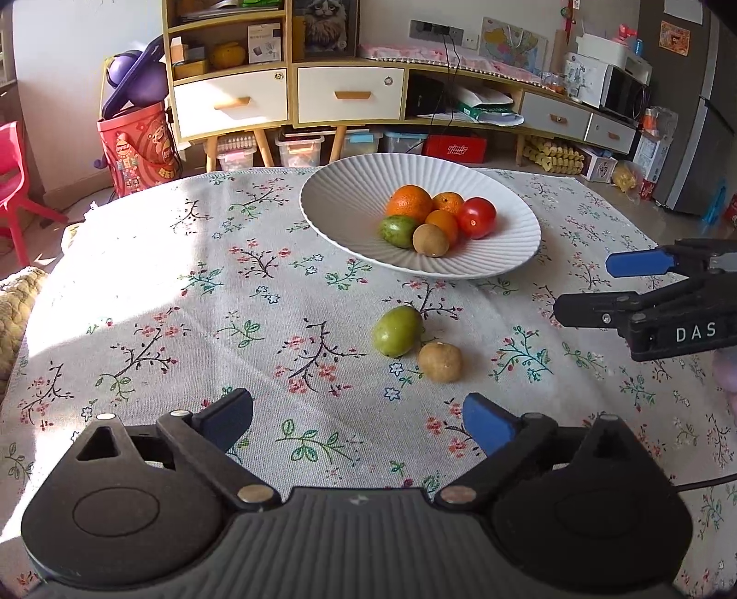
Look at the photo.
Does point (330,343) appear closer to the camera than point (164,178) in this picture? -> yep
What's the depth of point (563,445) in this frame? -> about 0.079 metres
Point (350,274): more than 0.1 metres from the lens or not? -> yep
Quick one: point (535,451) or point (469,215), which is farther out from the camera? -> point (469,215)
